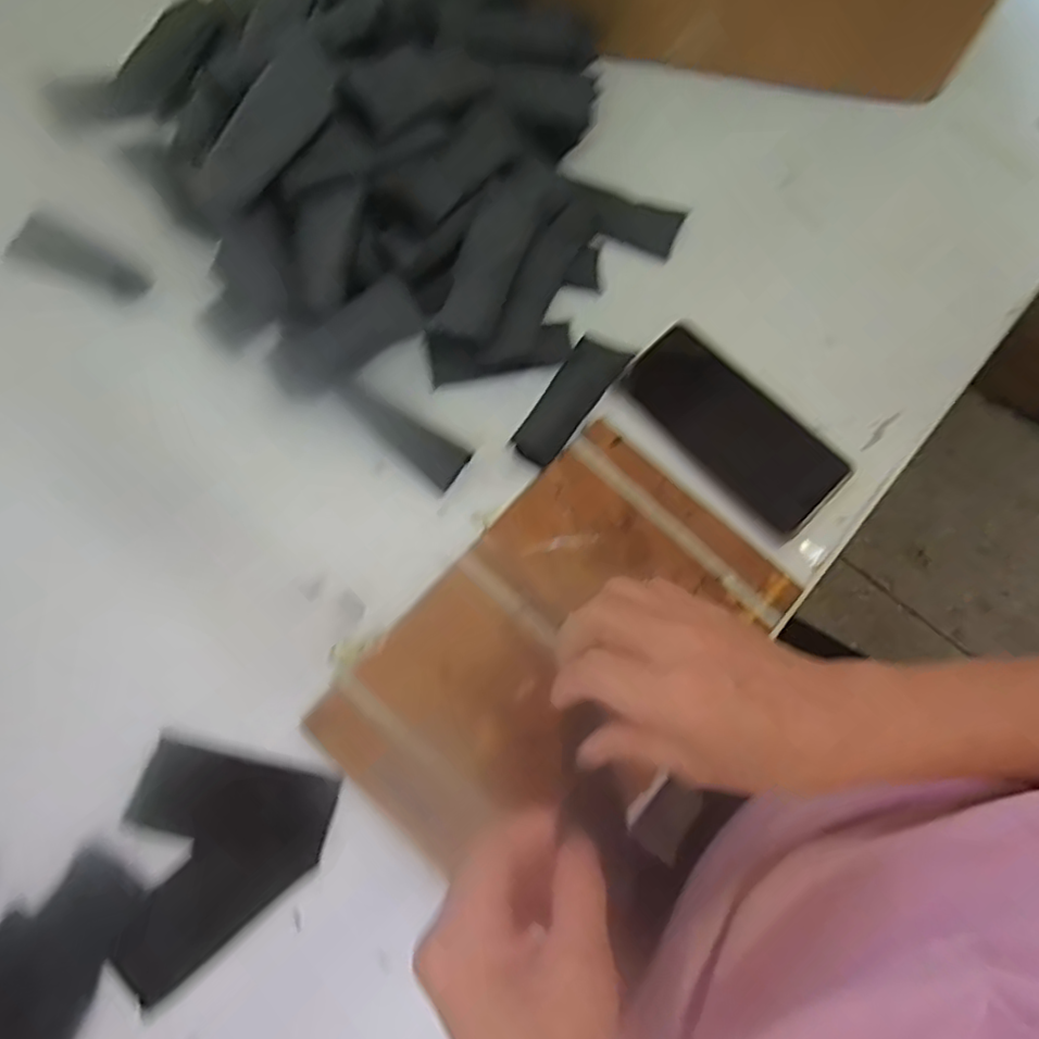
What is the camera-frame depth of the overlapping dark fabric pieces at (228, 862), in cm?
39.9
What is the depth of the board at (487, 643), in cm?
42.7
